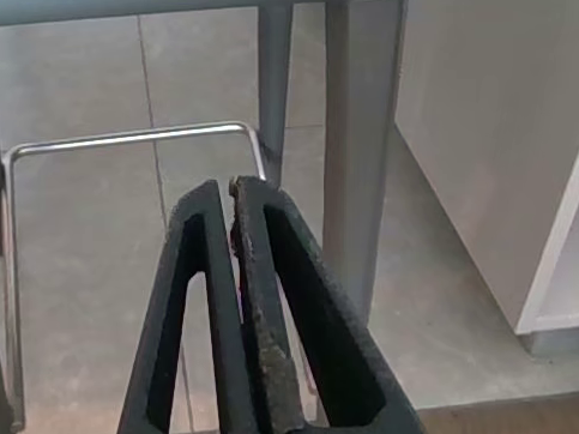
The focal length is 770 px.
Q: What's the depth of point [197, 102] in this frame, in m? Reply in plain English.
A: The depth of point [197, 102] is 1.410 m.
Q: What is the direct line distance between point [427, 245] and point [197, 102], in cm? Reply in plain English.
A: The actual distance between point [427, 245] and point [197, 102] is close to 52.1 cm.
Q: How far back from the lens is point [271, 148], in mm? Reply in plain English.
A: Point [271, 148] lies at roughly 1071 mm from the camera.
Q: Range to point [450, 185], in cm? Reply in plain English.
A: The z-distance from the camera to point [450, 185] is 102.0 cm.
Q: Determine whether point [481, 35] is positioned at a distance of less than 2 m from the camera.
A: Yes
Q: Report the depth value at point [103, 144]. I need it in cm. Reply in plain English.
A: The depth of point [103, 144] is 129.0 cm.
